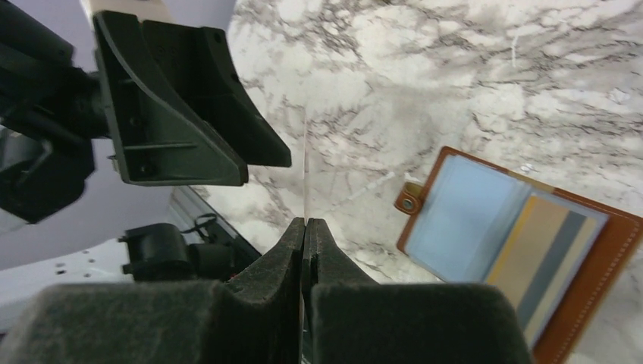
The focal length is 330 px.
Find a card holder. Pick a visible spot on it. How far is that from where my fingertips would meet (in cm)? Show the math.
Where the fingertips would meet: pixel (308, 224), depth ≈ 14.9 cm
Card holder: pixel (503, 231), depth ≈ 23.9 cm
Forward = object depth - fingertip depth = 23.9 - 14.9 = 9.0 cm
Right of the fingertips ≈ 13.8 cm
Down from the fingertips ≈ 1.6 cm
Straight-line distance = sqrt(forward^2 + right^2 + down^2) = sqrt(9.0^2 + 13.8^2 + 1.6^2) = 16.6 cm
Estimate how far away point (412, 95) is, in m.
0.32
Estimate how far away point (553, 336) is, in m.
0.18
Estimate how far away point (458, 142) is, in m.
0.28
